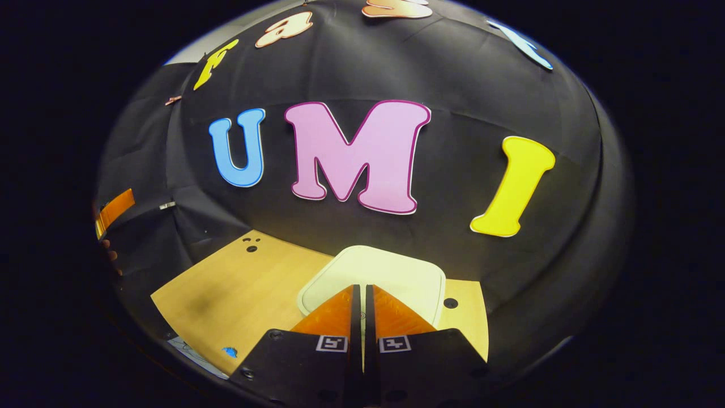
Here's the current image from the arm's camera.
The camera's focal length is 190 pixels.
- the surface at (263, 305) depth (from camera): 42 cm
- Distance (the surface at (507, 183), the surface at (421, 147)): 22 cm
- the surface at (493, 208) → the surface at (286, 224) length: 66 cm
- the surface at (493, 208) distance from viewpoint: 36 cm
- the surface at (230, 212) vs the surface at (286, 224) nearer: the surface at (286, 224)
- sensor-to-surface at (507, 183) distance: 31 cm
